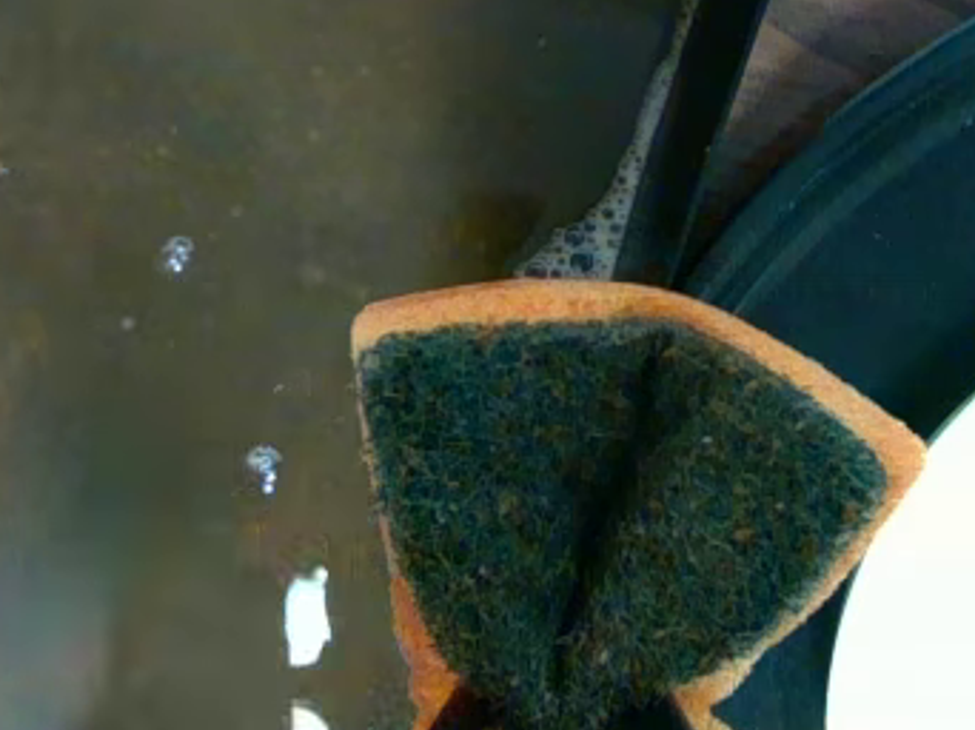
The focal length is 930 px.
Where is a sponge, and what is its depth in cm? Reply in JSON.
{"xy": [642, 480], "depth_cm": 8.5}
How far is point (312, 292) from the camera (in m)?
0.195
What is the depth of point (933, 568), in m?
0.202
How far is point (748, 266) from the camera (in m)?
0.186
